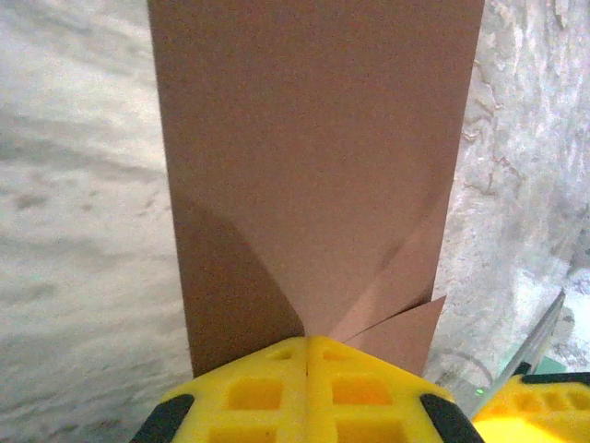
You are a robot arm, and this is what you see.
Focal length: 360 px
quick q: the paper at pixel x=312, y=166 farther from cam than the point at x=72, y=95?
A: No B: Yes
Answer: B
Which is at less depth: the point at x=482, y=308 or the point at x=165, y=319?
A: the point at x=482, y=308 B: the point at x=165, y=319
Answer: B
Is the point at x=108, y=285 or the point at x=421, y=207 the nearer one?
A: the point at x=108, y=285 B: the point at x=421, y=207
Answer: A
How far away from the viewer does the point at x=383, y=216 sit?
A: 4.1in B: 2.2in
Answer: A
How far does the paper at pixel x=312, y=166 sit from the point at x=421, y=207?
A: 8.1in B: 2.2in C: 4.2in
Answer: B
